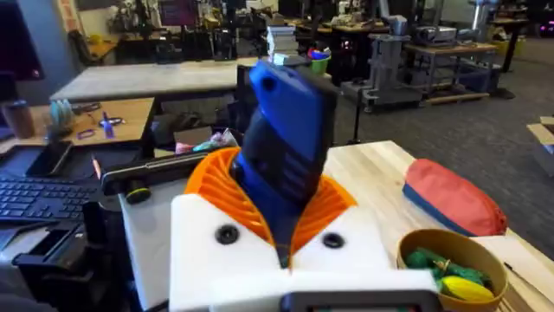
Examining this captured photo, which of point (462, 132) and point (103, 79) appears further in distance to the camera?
point (462, 132)

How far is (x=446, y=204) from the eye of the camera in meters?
0.663

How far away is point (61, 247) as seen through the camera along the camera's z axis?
0.331 m

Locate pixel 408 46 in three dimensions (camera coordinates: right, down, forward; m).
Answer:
(1.629, -1.346, 4.050)

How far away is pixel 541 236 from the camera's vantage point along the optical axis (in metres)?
2.064

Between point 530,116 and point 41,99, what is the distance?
17.417 ft

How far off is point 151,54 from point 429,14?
3.854 metres

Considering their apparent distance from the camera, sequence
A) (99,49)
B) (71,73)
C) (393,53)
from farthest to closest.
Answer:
1. (99,49)
2. (393,53)
3. (71,73)

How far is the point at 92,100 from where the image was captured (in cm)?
206.3

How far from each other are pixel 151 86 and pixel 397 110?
3211 millimetres

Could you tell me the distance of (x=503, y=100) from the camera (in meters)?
4.653

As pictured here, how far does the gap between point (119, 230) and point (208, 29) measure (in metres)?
5.008

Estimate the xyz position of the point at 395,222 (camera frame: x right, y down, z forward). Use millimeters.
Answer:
(246, 153, 682)

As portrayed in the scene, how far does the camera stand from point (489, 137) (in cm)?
349.2

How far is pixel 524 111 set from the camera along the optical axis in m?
4.219

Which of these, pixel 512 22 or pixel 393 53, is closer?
pixel 393 53

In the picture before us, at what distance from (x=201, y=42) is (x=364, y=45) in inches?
92.83

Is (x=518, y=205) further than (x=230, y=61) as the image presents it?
No

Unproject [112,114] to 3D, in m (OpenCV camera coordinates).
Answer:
(-0.884, -0.192, 1.659)

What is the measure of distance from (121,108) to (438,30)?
3.714 meters

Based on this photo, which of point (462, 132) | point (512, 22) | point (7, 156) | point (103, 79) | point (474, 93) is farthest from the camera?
point (512, 22)

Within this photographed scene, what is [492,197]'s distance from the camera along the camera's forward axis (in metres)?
2.478

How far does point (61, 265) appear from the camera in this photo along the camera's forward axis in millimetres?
309
